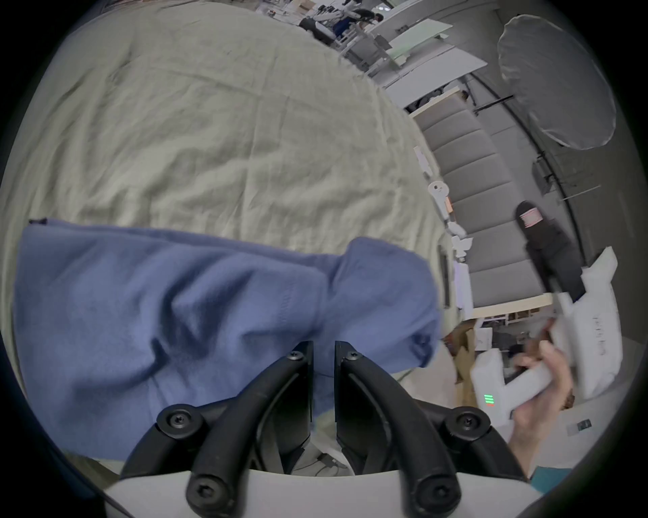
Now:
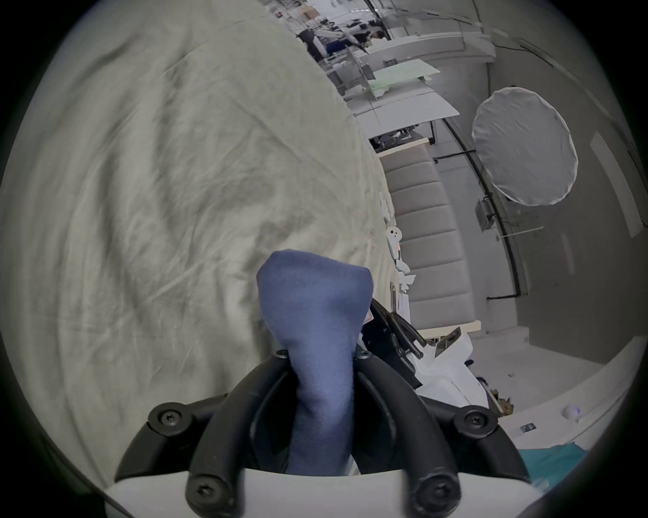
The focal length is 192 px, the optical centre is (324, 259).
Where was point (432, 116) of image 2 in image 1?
[460, 72]
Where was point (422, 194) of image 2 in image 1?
[466, 146]
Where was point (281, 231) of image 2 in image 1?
[211, 158]
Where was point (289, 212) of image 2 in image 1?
[229, 141]
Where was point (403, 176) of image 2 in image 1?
[441, 131]
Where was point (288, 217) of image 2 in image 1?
[226, 145]
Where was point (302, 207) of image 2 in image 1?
[256, 136]
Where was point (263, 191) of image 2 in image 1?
[191, 126]
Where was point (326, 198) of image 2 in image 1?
[307, 132]
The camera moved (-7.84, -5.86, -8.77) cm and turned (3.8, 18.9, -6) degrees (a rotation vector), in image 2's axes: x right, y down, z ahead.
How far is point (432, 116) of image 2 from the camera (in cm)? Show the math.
Match in image 1: (460, 72)
Lens distortion: too large to triangulate
Depth by eye: about 190.9 cm
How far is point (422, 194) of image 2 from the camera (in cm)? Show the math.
Match in image 1: (466, 146)
Lens distortion: too large to triangulate
Depth by eye: about 95.4 cm
